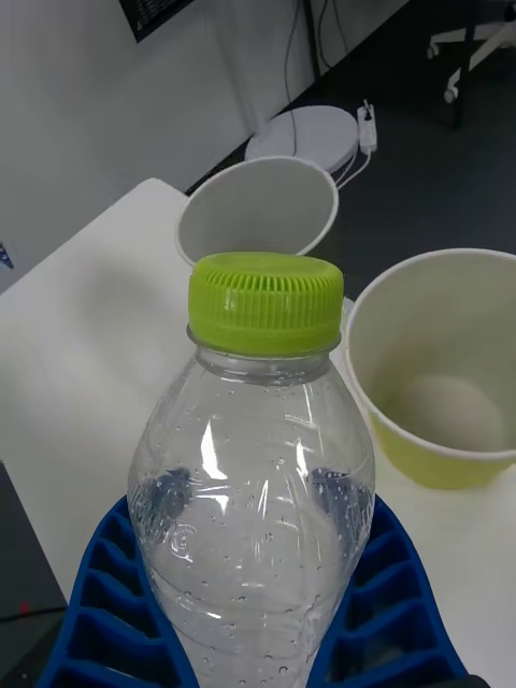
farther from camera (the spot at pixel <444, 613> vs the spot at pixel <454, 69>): the spot at pixel <454, 69>
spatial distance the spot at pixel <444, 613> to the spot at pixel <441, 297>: 0.34 m
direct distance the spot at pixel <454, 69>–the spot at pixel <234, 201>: 2.21 m
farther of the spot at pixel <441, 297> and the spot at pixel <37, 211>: the spot at pixel <37, 211>
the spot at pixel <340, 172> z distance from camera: 1.97 m
